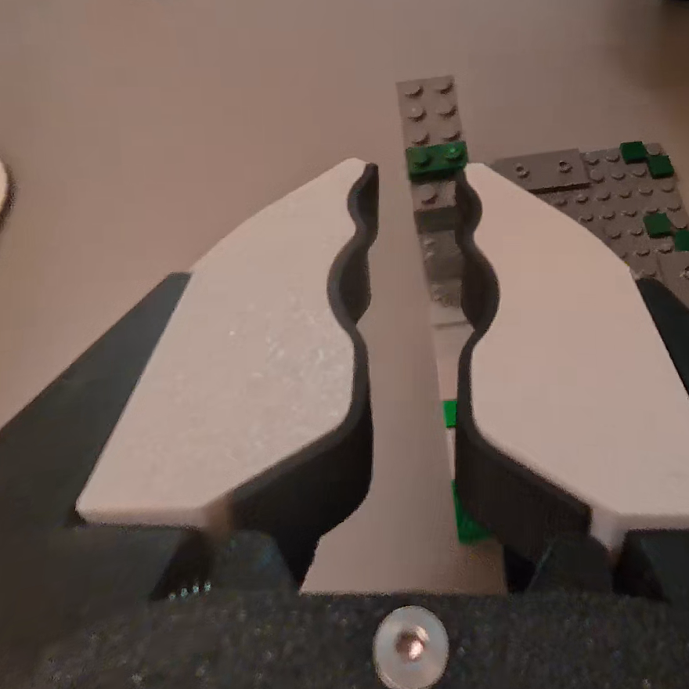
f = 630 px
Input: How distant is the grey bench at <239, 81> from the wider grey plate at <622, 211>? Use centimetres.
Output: Approximately 17.0 centimeters
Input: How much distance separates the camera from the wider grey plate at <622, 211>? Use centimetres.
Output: Approximately 21.5 centimeters
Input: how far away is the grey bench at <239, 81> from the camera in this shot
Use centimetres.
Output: Approximately 26.6 centimeters
